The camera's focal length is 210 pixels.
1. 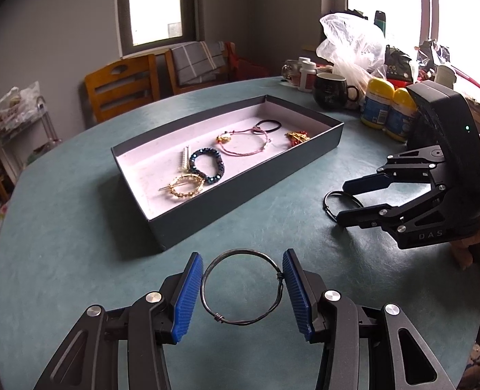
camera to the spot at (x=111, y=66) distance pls 33.1 in.
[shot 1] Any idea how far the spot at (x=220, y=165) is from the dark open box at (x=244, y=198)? 2.6 in.
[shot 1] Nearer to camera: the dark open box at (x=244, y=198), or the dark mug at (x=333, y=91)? The dark open box.
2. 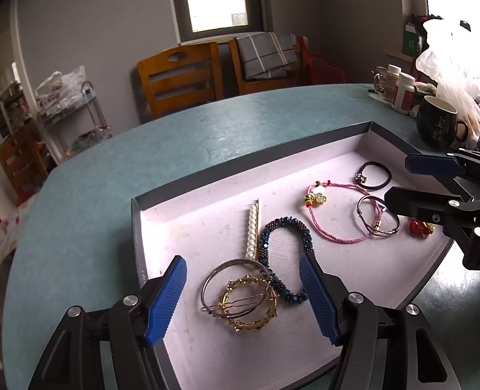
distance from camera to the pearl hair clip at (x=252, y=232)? 6.7 in.
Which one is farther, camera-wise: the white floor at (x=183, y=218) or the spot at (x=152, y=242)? The white floor at (x=183, y=218).
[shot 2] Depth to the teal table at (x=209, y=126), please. 13.6 in.
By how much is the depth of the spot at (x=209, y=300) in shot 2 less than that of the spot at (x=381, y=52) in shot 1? 8.6 in.
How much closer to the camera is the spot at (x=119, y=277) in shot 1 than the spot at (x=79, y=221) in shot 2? 2.5 in.
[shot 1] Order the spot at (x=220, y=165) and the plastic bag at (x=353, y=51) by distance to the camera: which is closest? The spot at (x=220, y=165).
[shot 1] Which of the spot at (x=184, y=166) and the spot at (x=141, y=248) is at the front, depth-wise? The spot at (x=141, y=248).
